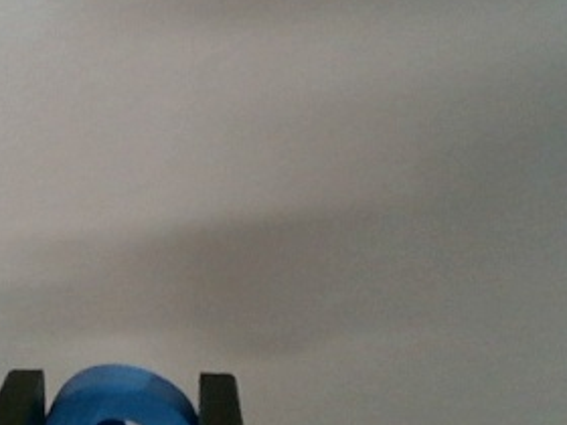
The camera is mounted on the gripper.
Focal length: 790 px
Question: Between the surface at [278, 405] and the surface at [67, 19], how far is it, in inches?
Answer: Around 4.9 inches.

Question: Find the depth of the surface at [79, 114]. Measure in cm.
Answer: The camera is 19.9 centimetres from the surface at [79, 114].

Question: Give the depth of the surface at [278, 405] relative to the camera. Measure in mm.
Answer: Somewhere near 236 millimetres.

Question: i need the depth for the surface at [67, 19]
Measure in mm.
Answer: Its depth is about 190 millimetres.

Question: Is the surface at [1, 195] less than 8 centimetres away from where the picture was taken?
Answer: no

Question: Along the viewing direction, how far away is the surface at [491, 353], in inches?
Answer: The depth is 9.4 inches.

